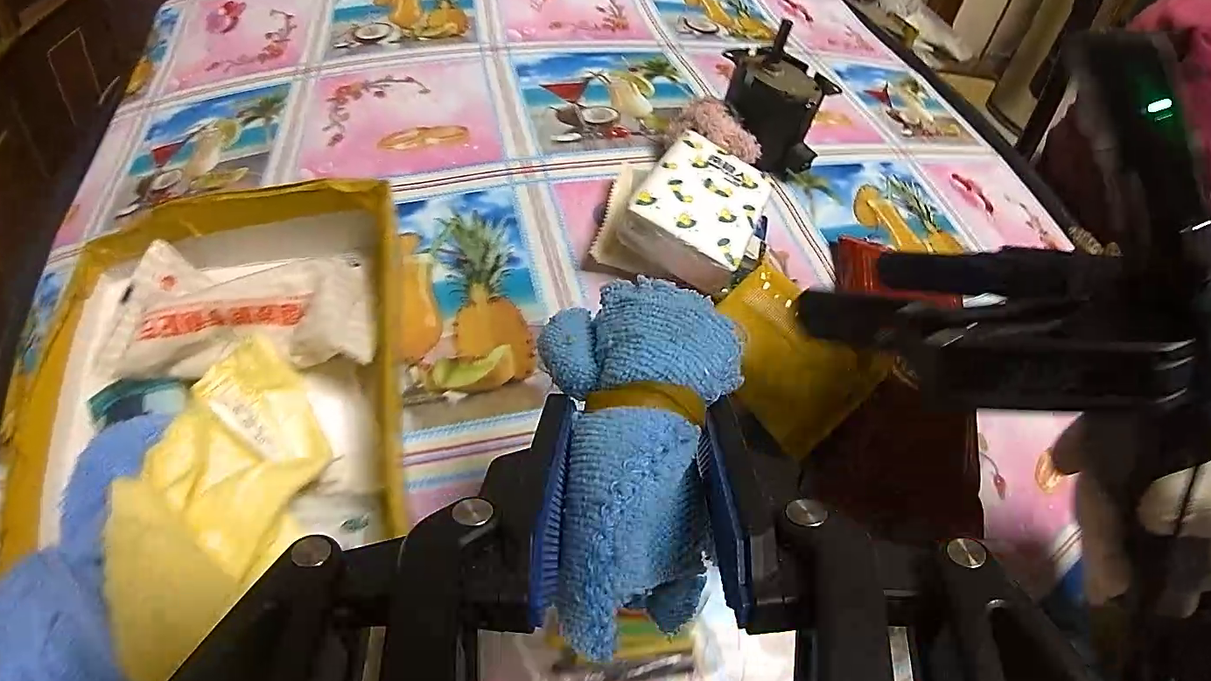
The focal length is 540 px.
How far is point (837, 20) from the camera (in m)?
0.542
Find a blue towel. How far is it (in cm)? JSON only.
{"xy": [633, 531], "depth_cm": 8.8}
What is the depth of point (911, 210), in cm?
33.3
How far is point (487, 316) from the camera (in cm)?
22.6
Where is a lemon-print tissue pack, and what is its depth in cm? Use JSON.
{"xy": [692, 220], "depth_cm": 23.1}
